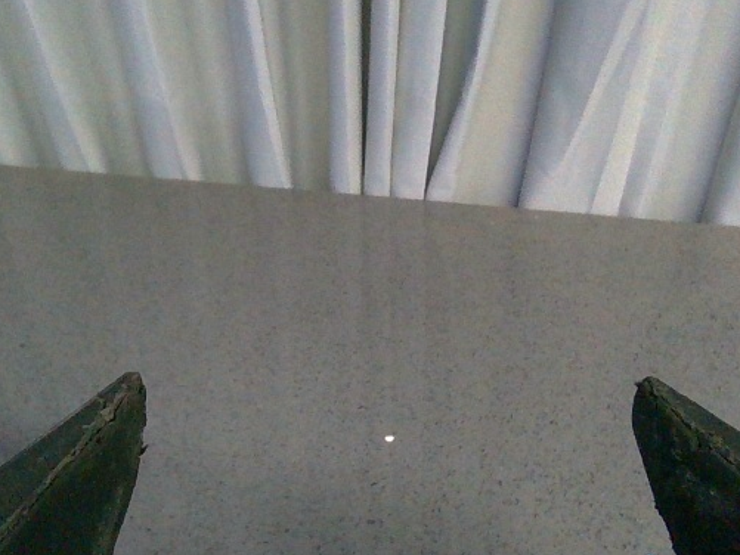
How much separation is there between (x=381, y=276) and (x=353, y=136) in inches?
7.19

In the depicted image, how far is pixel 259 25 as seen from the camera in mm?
589

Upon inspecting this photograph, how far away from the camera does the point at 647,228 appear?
622 millimetres

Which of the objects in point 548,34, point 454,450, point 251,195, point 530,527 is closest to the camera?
point 530,527

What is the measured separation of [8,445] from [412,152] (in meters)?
0.455

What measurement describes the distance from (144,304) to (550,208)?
0.424 metres

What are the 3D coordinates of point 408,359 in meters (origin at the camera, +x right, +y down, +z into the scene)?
(0.029, 0.062, 0.451)

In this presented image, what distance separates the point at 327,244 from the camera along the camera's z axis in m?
0.596

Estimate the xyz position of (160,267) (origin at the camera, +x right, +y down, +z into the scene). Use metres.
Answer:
(-0.202, -0.009, 0.558)

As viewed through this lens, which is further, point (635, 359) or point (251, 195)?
point (251, 195)

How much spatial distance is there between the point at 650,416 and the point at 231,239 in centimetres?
54.6

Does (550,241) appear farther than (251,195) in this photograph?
No

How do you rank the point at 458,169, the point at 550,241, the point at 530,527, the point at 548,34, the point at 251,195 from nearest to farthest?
the point at 530,527 → the point at 548,34 → the point at 550,241 → the point at 458,169 → the point at 251,195

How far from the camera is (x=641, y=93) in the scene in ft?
1.777

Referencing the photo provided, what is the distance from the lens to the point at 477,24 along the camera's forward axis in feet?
1.759

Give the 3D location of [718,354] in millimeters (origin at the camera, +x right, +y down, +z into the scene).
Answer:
(264, 58, 457)

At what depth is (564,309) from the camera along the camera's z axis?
50.4 cm

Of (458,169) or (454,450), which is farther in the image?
(458,169)

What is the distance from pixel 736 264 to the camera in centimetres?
56.3

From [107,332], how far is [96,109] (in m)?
0.377

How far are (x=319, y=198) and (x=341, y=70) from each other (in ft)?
0.513

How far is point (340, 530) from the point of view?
0.330 meters

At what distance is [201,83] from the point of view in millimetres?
669
